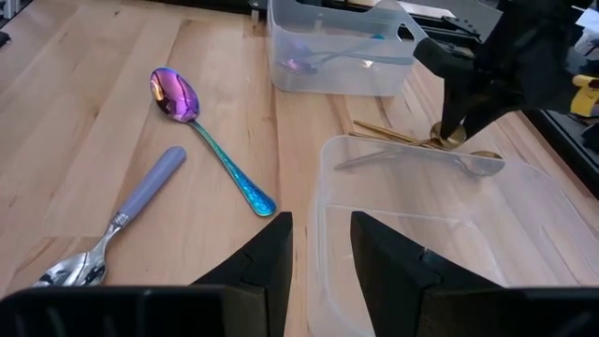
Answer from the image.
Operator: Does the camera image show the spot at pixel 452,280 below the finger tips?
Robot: Yes.
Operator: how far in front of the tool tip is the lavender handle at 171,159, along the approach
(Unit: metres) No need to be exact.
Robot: Looks like 0.17 metres.
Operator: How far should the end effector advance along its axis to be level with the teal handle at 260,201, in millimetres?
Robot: Approx. 147 millimetres.
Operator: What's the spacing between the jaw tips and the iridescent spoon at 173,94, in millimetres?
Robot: That's about 263 millimetres.
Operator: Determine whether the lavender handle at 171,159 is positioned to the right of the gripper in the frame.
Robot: no
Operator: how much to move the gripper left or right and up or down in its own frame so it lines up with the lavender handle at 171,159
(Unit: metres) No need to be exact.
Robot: Shift 0.13 metres left and 0.03 metres down.
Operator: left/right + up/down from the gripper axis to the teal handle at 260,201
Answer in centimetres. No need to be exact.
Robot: You'd move 4 centimetres left and 7 centimetres down.
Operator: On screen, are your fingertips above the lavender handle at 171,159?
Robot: No.
